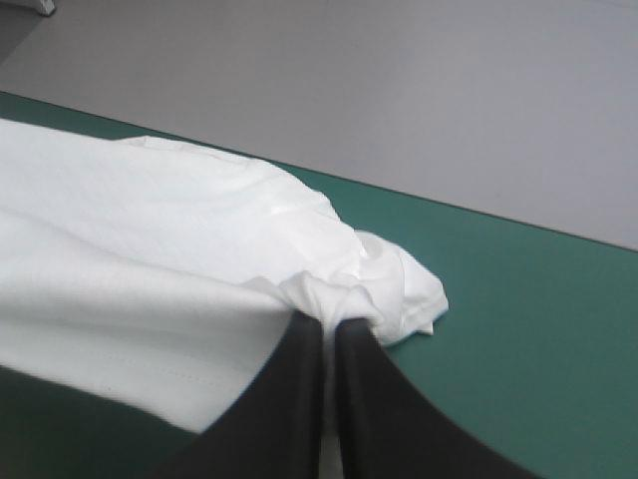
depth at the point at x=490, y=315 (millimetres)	434
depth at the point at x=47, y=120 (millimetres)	597
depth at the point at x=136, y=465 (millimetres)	383
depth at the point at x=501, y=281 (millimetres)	450
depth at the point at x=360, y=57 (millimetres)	646
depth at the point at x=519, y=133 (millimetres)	564
